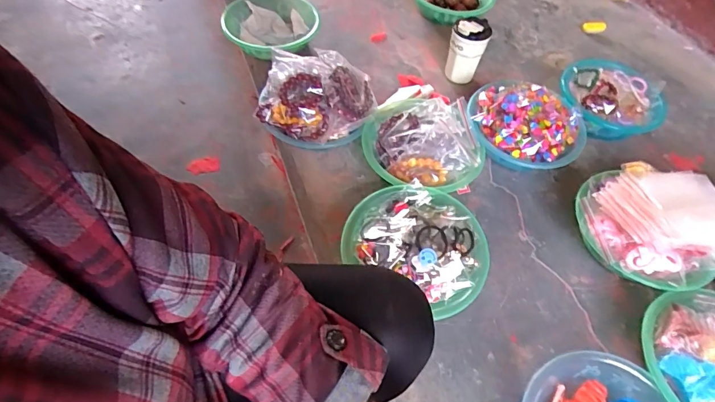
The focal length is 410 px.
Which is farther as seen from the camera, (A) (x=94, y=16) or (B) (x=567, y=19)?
(A) (x=94, y=16)

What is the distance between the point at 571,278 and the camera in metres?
0.727

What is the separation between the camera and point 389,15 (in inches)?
47.24

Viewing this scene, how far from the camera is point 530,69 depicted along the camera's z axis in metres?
1.088

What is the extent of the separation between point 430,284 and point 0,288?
54.1 cm

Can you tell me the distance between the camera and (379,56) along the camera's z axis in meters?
1.042

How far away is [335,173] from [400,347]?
19.13 inches

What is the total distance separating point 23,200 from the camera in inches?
7.10

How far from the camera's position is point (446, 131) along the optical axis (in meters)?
0.801

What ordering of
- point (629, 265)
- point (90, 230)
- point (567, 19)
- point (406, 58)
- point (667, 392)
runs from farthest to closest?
point (567, 19) > point (406, 58) > point (629, 265) > point (667, 392) > point (90, 230)

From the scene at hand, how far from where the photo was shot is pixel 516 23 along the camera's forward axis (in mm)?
1173

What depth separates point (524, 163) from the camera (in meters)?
0.802

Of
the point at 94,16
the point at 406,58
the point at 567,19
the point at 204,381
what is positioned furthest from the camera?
the point at 94,16

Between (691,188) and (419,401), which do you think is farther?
(691,188)

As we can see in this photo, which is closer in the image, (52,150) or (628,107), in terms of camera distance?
(52,150)

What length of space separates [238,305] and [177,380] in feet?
0.241

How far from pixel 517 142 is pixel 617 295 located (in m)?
0.323

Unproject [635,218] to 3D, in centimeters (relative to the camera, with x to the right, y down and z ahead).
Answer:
(44.6, 2.8, 65.6)

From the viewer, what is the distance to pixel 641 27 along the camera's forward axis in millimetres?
1203

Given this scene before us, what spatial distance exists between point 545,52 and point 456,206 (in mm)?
629

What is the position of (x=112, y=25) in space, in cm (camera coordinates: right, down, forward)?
(-88.2, -63.3, 147.6)

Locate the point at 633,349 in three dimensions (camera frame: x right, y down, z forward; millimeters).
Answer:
(451, 243, 668)

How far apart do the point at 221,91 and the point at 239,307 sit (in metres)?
1.059
